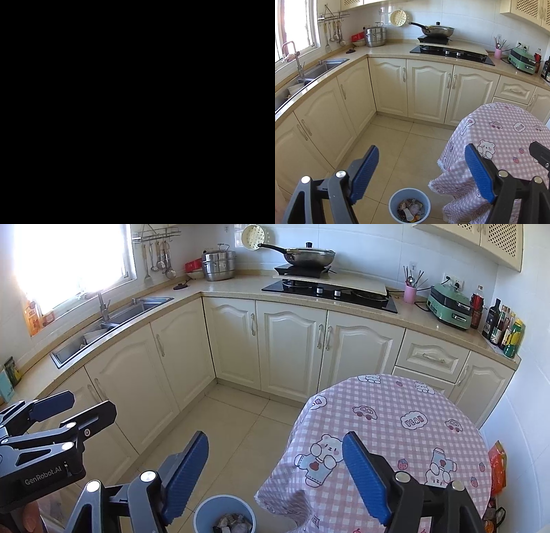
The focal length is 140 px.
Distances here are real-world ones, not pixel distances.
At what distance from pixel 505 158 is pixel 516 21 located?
1523mm

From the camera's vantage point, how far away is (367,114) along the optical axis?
1411 millimetres

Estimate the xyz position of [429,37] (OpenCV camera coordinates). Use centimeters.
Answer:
(15.2, -70.4, 112.7)

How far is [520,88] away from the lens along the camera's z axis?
2.903 ft

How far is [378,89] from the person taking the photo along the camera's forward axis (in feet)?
4.551

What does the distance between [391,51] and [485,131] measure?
1.067 meters

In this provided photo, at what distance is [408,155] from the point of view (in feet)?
4.006

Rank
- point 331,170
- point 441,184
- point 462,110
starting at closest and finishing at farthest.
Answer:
point 441,184, point 331,170, point 462,110

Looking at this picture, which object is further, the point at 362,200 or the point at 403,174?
the point at 403,174

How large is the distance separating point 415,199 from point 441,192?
0.996 ft

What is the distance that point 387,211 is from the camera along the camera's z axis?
2.641ft

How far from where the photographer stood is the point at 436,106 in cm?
130.5

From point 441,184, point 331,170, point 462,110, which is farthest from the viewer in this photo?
point 462,110

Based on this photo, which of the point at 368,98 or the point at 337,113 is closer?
the point at 337,113

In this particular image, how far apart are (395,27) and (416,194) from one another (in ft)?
5.676

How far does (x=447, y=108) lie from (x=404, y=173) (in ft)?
2.358

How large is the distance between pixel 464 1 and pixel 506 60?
31.38 inches

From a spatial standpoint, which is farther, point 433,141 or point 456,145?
point 433,141

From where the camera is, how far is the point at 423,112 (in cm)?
140.1

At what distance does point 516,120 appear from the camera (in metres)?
0.543

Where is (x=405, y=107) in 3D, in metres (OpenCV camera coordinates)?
(-0.075, -0.045, 1.440)

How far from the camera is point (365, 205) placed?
2.725 feet

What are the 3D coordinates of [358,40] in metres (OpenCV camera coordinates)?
(-0.697, -0.893, 1.441)
